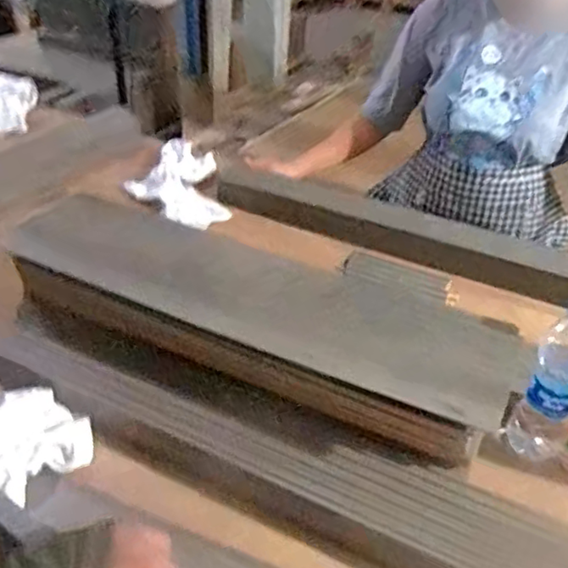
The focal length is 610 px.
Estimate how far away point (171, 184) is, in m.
1.249
